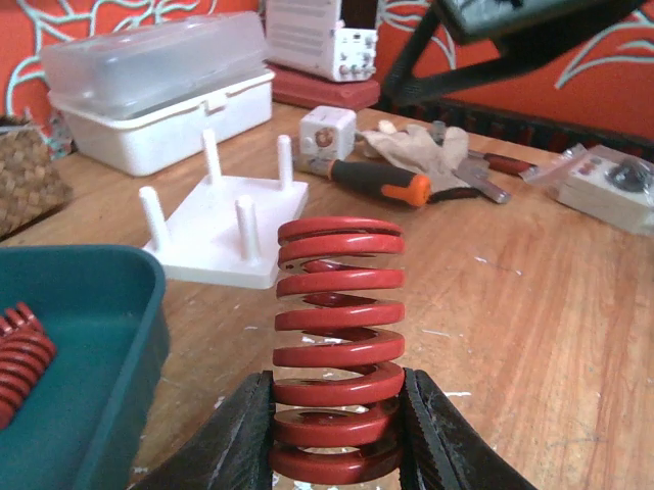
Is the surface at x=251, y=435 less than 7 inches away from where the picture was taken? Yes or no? yes
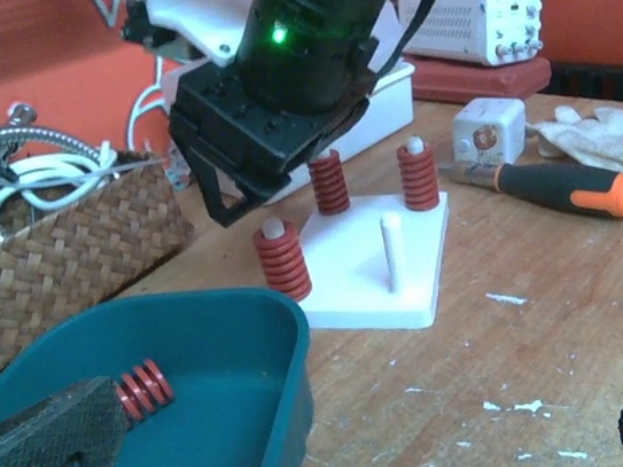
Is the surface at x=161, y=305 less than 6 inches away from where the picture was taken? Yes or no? no
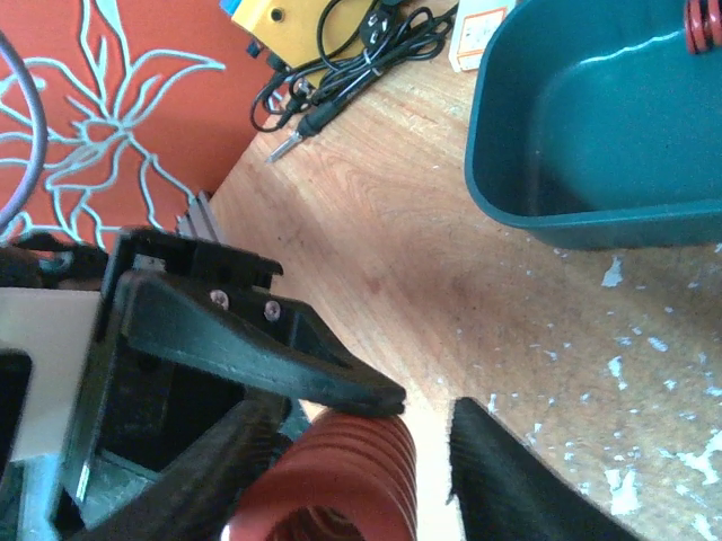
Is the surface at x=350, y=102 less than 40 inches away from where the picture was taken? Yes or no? yes
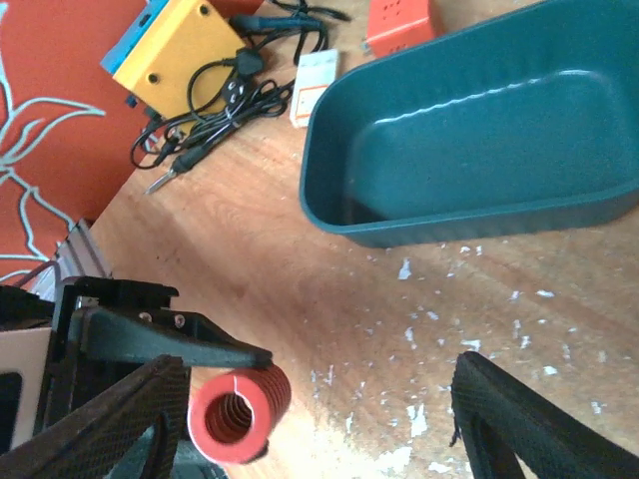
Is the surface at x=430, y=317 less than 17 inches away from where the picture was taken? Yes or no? yes
